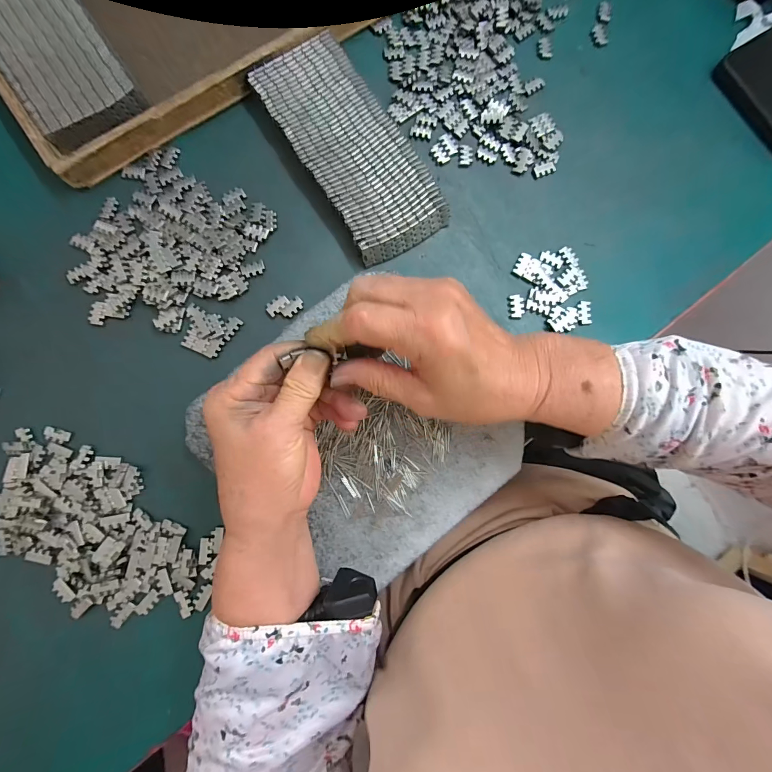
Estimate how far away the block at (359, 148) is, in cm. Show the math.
Edge pixels: (290, 49), (416, 246)
True span ~ 20.7 cm
Span in pixels = sqrt((416 - 290)**2 + (246 - 49)**2) = 234 px
Focal length ~ 360 px
Depth = focal length * true span / span in pixels = 360 * 20.7 / 234 = 31.8 cm
